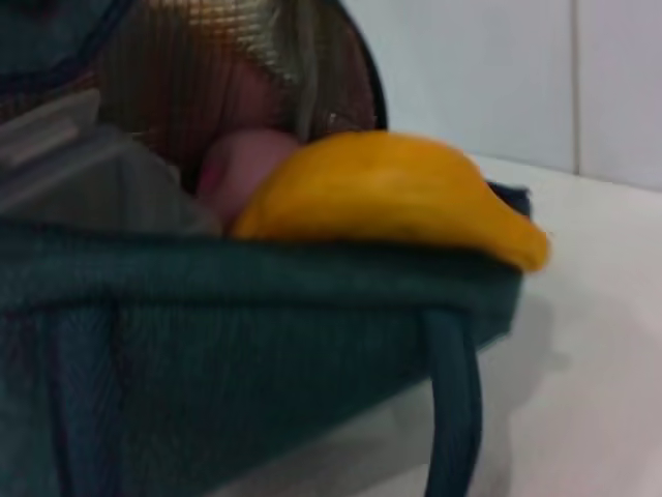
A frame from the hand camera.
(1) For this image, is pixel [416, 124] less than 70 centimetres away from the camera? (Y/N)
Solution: Y
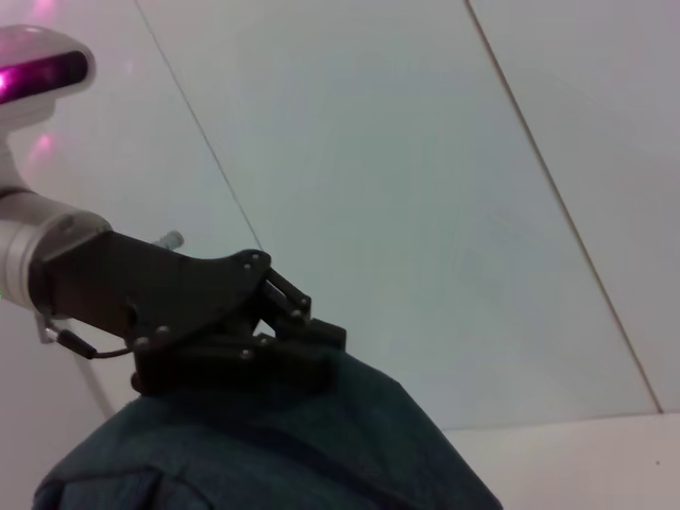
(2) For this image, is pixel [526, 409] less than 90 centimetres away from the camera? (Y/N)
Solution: Y
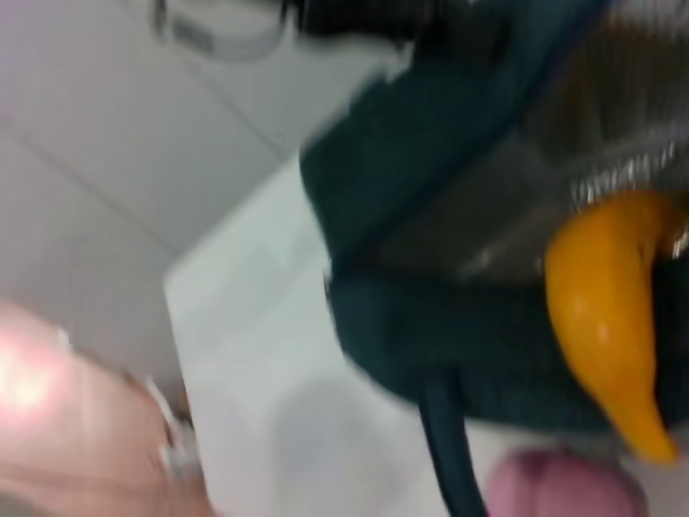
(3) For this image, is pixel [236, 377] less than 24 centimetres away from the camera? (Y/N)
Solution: N
